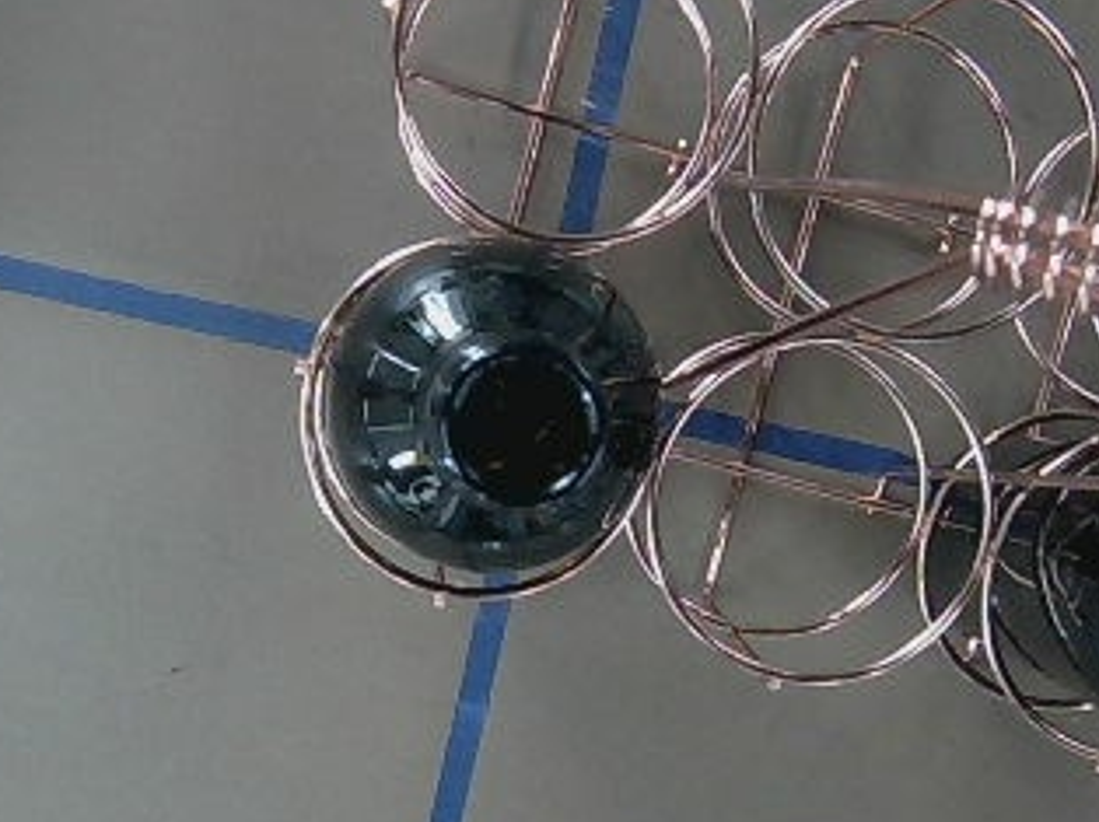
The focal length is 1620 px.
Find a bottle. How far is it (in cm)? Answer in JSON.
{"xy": [488, 421], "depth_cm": 24.6}
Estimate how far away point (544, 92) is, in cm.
48.7
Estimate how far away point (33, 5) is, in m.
0.47
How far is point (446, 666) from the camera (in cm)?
51.0
